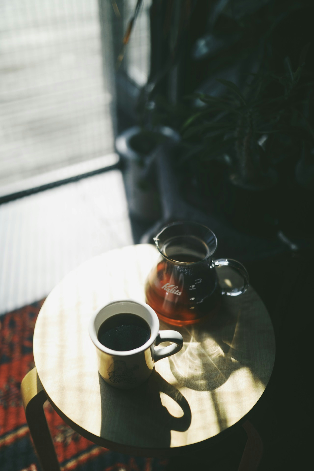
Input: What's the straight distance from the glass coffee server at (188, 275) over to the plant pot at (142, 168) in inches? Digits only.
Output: 28.6
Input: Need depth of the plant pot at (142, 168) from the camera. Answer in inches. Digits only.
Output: 50.4
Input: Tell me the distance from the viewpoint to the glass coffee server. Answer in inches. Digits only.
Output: 23.6
